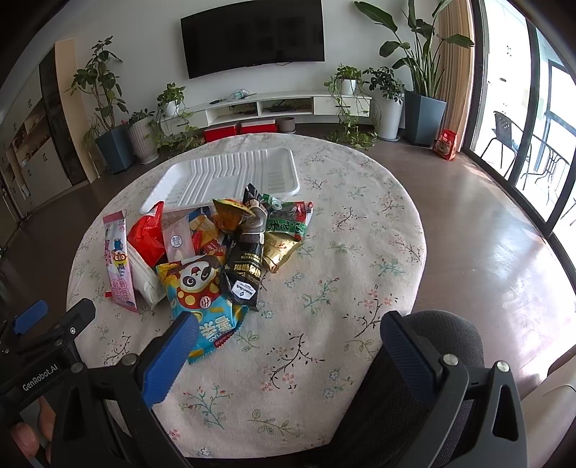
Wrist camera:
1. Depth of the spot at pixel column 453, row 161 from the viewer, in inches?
Around 62.3 inches.
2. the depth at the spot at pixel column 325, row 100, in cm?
158.0 centimeters, roughly.
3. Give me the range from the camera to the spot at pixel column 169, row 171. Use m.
Around 0.417 meters.
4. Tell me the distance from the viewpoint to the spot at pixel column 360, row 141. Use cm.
I'd estimate 166.6 centimeters.
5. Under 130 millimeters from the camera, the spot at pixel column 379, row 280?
No.
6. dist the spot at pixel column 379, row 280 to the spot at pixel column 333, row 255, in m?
It comes to 0.063 meters.
